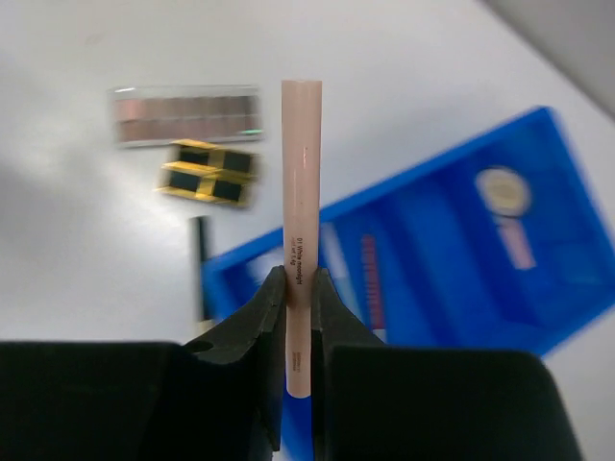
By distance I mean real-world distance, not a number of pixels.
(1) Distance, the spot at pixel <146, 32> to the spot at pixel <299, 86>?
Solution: 31.7 cm
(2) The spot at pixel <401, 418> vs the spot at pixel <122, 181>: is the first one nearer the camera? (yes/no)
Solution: yes
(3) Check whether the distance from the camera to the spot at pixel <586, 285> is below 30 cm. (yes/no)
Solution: no
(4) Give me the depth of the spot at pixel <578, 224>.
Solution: 36.2 cm
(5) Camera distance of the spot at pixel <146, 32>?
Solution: 34.9 cm
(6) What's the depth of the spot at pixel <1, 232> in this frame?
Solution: 30.5 cm
